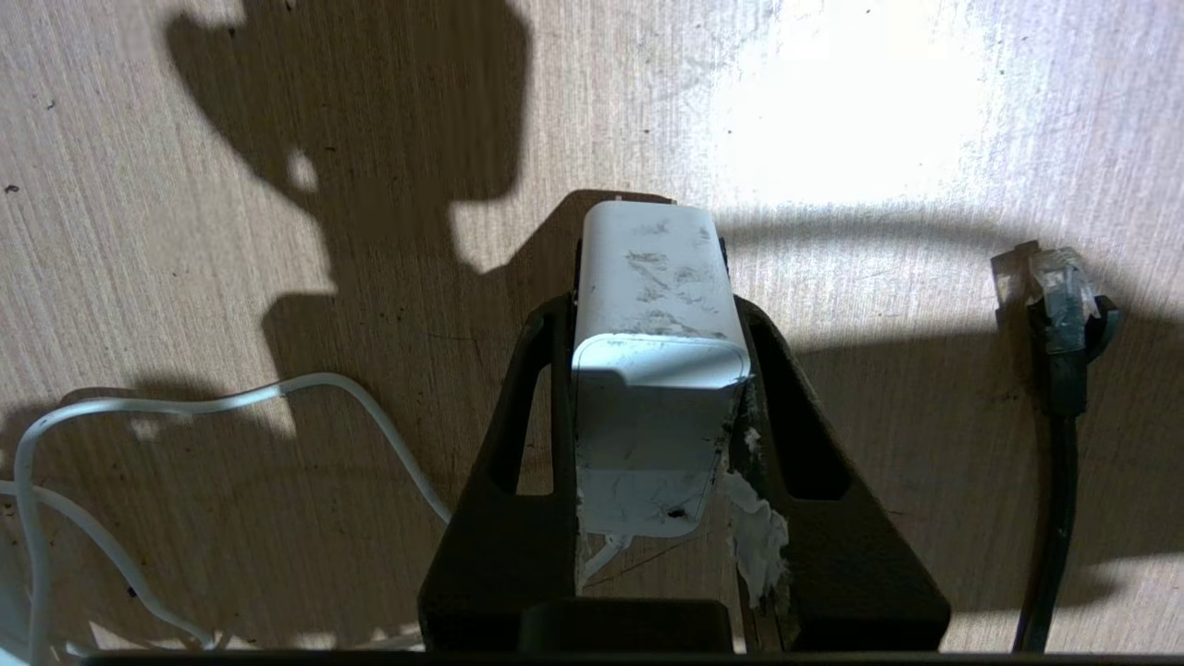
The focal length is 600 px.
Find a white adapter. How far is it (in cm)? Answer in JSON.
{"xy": [659, 357], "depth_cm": 9.8}
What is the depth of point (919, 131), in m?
0.134
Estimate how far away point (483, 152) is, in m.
0.137
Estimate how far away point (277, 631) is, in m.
0.198
